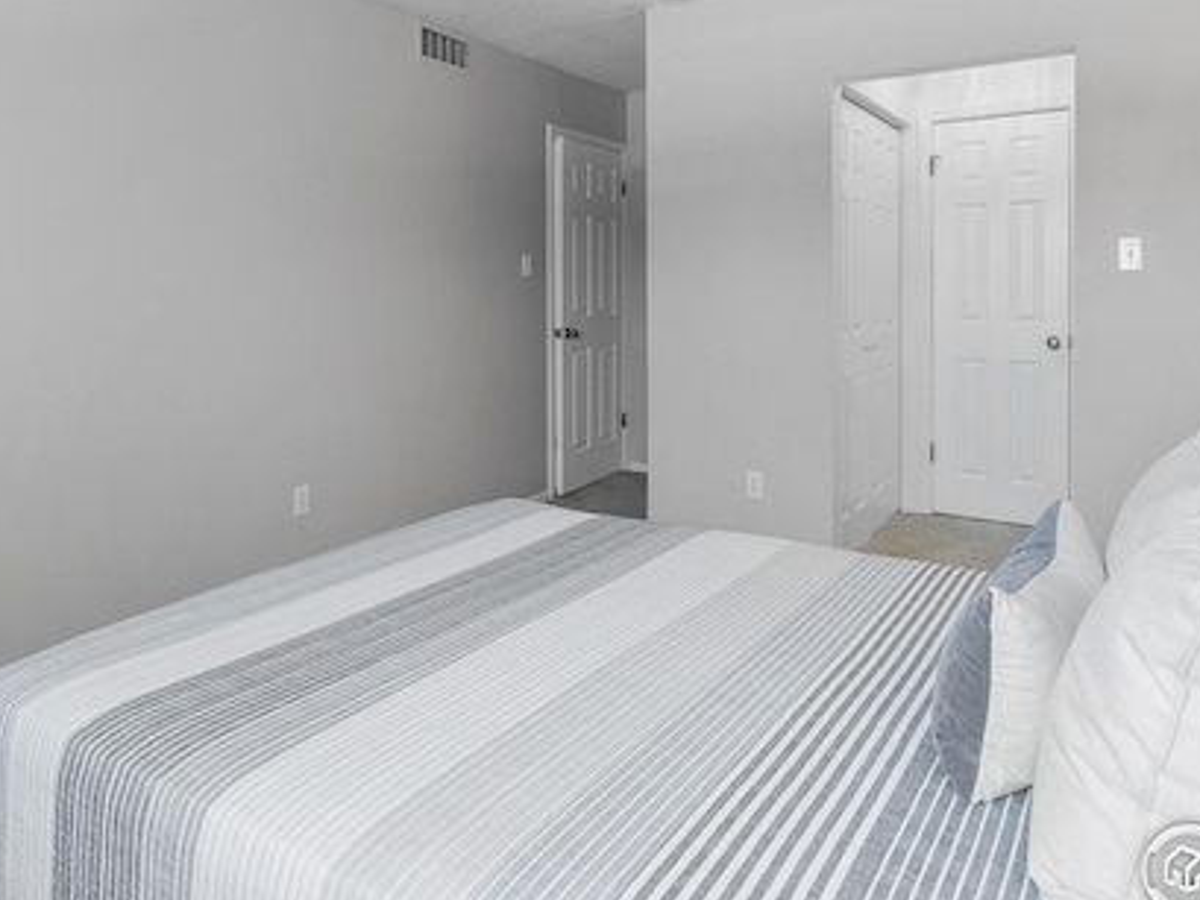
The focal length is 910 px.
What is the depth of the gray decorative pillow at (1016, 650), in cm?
110.8
